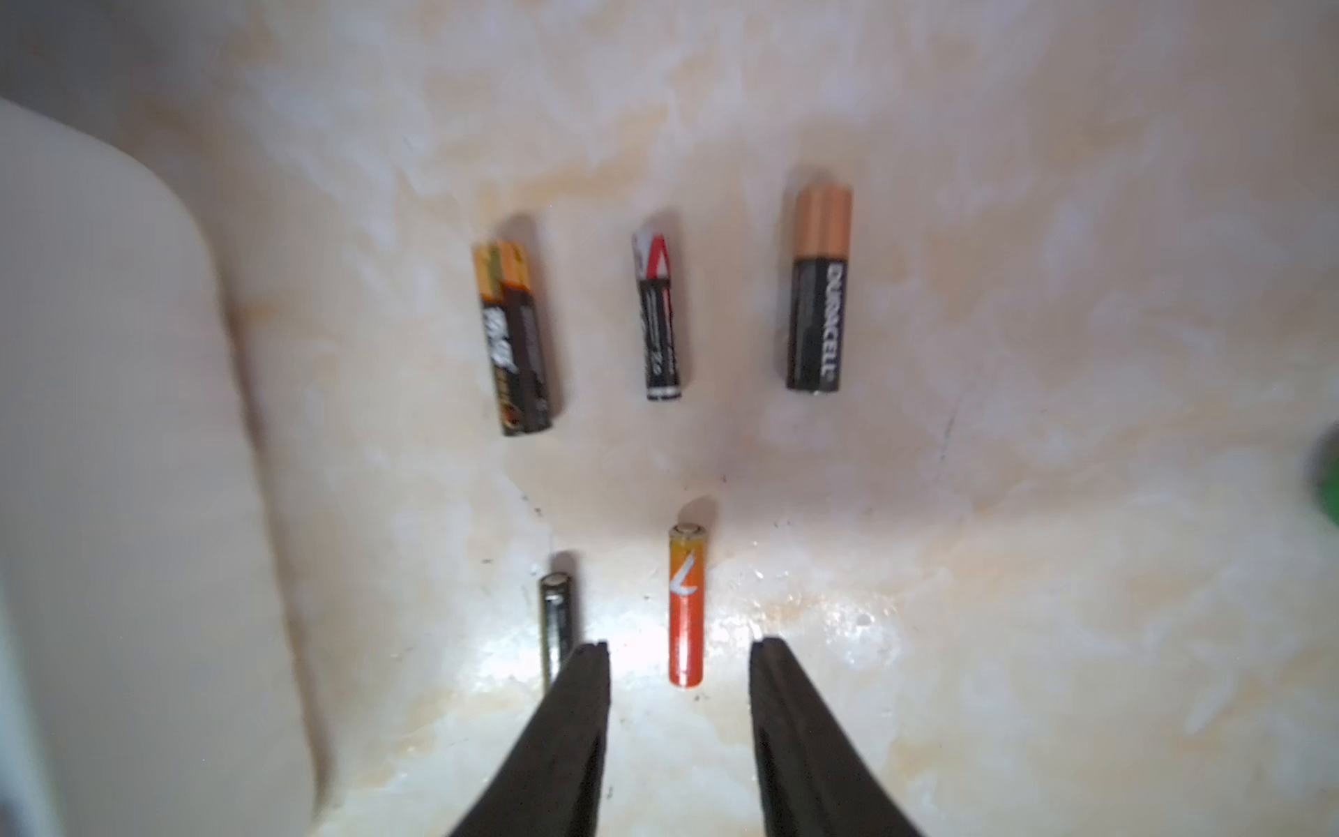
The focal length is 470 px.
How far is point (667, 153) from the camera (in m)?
0.131
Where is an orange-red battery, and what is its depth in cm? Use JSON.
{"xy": [685, 610], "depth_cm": 13.4}
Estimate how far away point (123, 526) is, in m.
0.102
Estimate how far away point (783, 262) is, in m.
0.131
